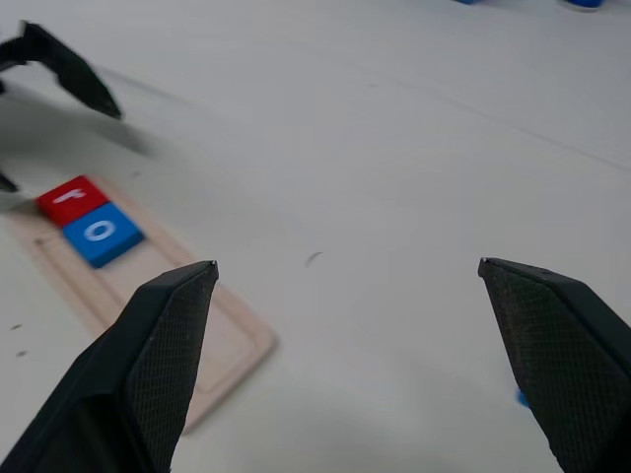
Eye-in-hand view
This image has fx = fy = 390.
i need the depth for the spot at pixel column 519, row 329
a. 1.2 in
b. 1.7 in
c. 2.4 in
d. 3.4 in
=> d
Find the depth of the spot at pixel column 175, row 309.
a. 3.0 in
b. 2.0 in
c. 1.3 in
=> a
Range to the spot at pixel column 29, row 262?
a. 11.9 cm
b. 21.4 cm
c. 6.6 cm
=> b
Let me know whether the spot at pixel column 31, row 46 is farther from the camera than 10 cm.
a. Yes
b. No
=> a
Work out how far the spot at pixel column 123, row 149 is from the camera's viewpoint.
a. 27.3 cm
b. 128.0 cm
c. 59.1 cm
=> a
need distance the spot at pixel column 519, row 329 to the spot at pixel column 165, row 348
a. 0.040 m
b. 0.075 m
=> b
